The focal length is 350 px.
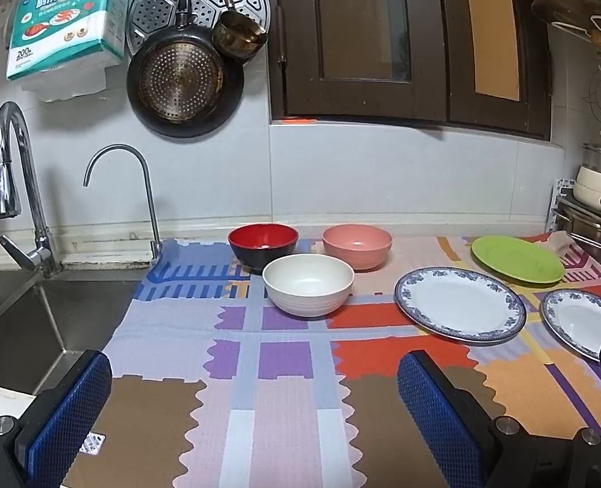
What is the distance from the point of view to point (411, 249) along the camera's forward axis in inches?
26.61

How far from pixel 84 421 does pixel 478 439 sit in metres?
0.104

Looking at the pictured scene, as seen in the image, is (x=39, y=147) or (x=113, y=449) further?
(x=39, y=147)

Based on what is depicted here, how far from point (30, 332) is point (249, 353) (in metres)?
0.501

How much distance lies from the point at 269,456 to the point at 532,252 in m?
0.688

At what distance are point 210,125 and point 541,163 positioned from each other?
0.778 m

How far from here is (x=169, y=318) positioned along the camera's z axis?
461mm

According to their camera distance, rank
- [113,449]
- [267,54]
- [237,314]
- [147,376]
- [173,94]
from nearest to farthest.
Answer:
[113,449] < [147,376] < [237,314] < [173,94] < [267,54]

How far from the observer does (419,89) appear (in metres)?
0.600

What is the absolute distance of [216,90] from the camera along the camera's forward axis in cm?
55.7

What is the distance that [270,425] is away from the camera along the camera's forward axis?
296mm

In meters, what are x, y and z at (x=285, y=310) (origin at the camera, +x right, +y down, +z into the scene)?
(-0.019, 0.089, 0.457)

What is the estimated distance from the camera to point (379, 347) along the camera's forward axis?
410mm

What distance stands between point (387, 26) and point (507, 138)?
0.364m

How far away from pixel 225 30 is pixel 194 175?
0.294 meters

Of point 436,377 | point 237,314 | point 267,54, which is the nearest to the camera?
point 436,377

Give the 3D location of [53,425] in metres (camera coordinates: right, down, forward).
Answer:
(-0.058, 0.044, 0.060)

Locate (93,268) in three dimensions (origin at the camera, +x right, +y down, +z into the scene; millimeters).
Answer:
(-427, 50, 629)

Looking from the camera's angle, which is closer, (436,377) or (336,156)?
(436,377)

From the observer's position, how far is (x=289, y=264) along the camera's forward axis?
20.78 inches

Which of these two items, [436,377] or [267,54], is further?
[267,54]

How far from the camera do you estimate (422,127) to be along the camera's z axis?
2.153ft

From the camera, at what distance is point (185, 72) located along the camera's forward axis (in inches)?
21.17
